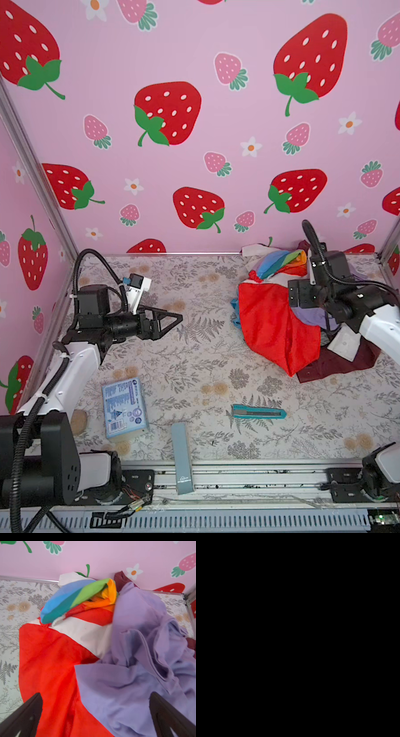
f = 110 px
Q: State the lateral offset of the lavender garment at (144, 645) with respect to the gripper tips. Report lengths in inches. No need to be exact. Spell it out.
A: right three inches
